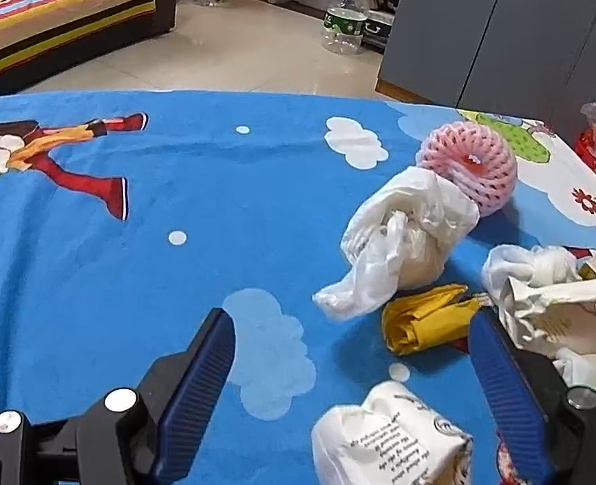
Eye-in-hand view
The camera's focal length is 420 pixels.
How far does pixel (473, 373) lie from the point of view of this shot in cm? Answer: Looks like 23.2 cm.
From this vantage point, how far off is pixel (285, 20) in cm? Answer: 258.0 cm or so.
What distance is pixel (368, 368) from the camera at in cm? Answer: That's 23.0 cm.
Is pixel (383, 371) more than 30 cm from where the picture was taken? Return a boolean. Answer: false
